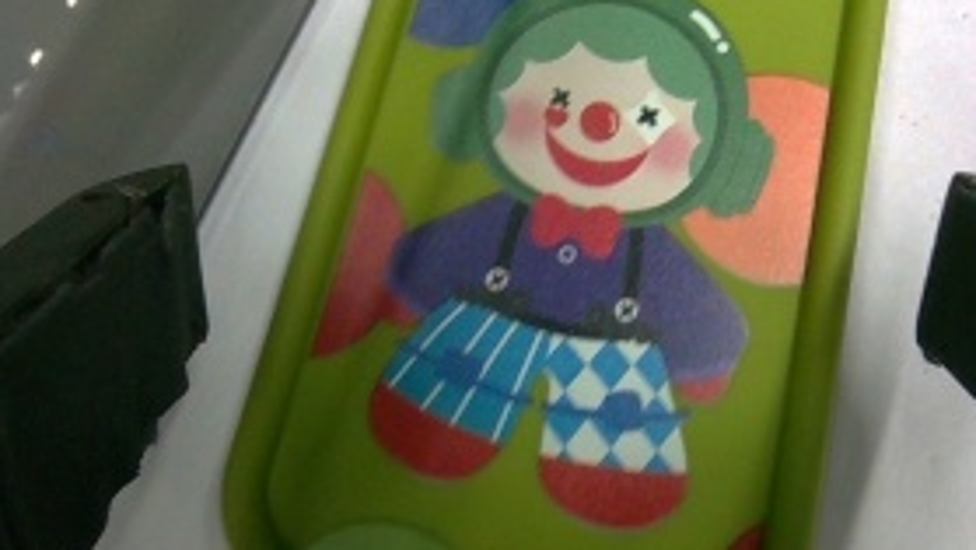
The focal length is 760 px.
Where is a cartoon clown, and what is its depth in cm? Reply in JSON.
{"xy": [578, 334], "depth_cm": 10.2}
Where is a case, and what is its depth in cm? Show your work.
Location: (536, 408)
Endpoints: (333, 135), (856, 208)
Size in the image = √((856 − 333)² + (208 − 135)²) = 528 px
Real size ≈ 7.4 cm
Depth = focal length × real size / size in the image = 760 × 7.4 / 528 = 10.7 cm
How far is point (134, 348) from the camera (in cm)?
7.4
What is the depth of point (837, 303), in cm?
10.0
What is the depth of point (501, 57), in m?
0.114
